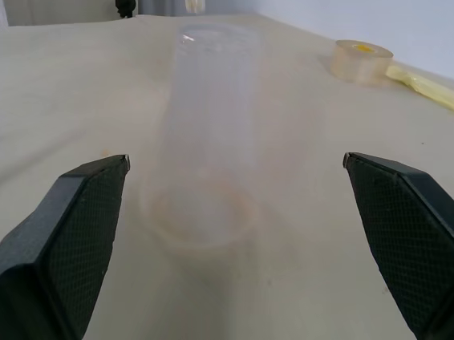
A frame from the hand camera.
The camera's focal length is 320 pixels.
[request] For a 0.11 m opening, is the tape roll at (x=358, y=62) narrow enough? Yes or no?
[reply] yes
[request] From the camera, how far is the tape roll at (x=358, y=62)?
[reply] roughly 50.7 cm
